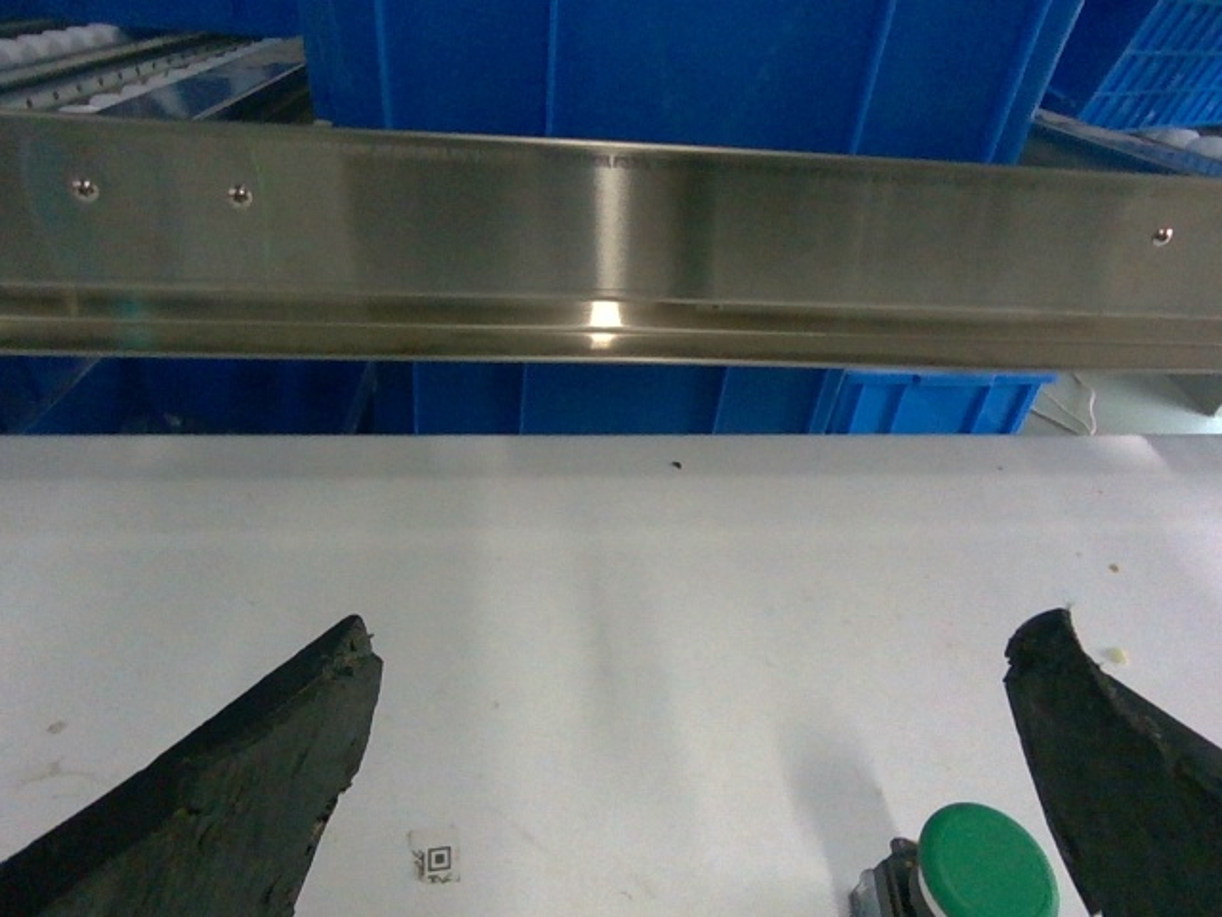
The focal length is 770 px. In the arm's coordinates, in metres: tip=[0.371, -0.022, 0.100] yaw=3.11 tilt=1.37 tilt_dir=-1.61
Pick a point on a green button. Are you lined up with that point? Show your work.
Green button: pixel (984, 866)
Going straight down, the gripper lands: below the image
Error right in the image ≈ 0.100 m
Error up in the image ≈ 0.026 m
Image right, in the arm's axes = (cos(yaw), sin(yaw)) = (cos(3.11), sin(3.11)) = (-1.000, 0.032)
Image up, in the arm's axes = (-sin(yaw), cos(yaw)) = (-0.032, -1.000)
Move = error right × image right + error up × image up = 0.100 × (-1.000, 0.032) + 0.026 × (-0.032, -1.000) = (-0.101, -0.023) m
Target = tip + move = (0.371, -0.022) + (-0.101, -0.023) = (0.270, -0.045) m
Distance to move = √((-0.101)² + (-0.023)²) = 0.104 m
Lined up (within 0.02 m)? 0.104 ≥ 0.02, so no
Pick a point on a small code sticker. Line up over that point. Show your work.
Small code sticker: pixel (438, 862)
Going straight down, the gripper lands: below the image
Error right in the image ≈ -0.060 m
Error up in the image ≈ 0.048 m
Image right, in the arm's axes = (cos(yaw), sin(yaw)) = (cos(3.11), sin(3.11)) = (-1.000, 0.032)
Image up, in the arm's axes = (-sin(yaw), cos(yaw)) = (-0.032, -1.000)
Move = error right × image right + error up × image up = -0.060 × (-1.000, 0.032) + 0.048 × (-0.032, -1.000) = (0.058, -0.050) m
Target = tip + move = (0.371, -0.022) + (0.058, -0.050) = (0.429, -0.072) m
Distance to move = √(0.058² + (-0.050)²) = 0.077 m
Lined up to begin with (within 0.02 m)? 0.077 ≥ 0.02, so no
